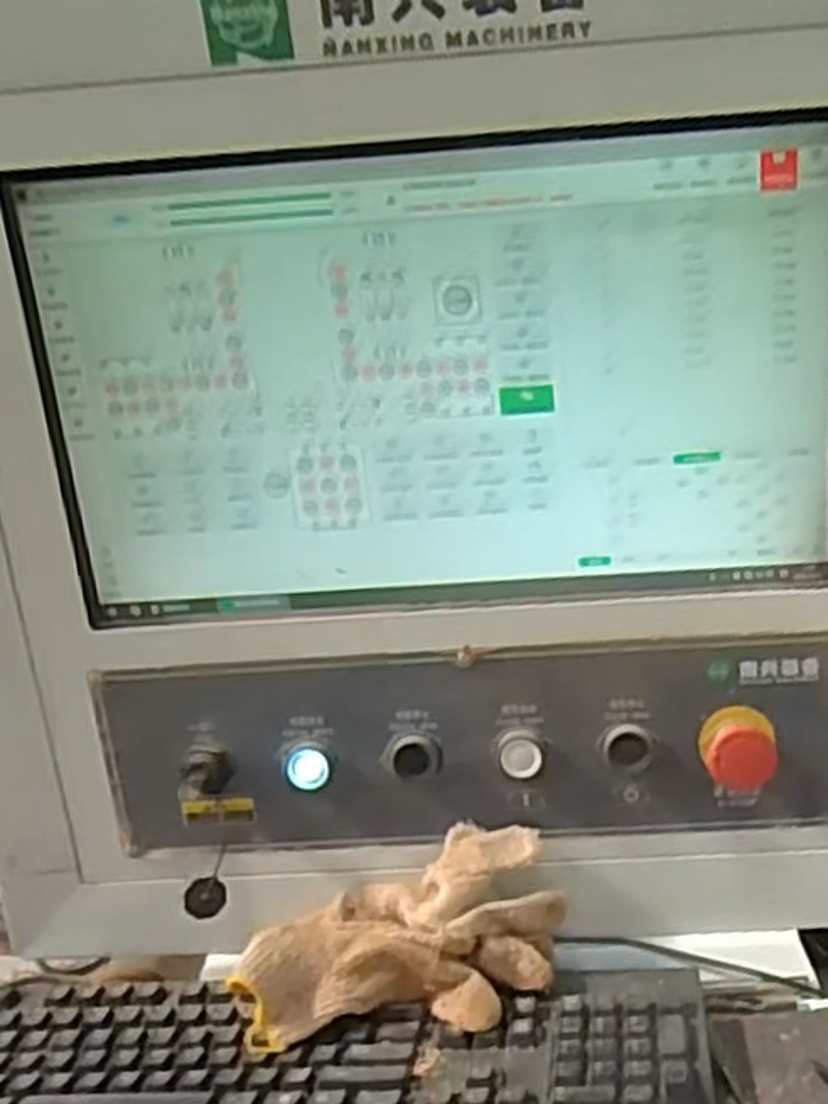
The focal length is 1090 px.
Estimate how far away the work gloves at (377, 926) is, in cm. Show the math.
Edge pixels: (252, 1052), (552, 892)
Actual size ≈ 20.2 cm
Size in the image = √((552 − 252)² + (1052 − 892)²) = 340 px
Depth = focal length × actual size / size in the image = 1090 × 20.2 / 340 = 64.8 cm
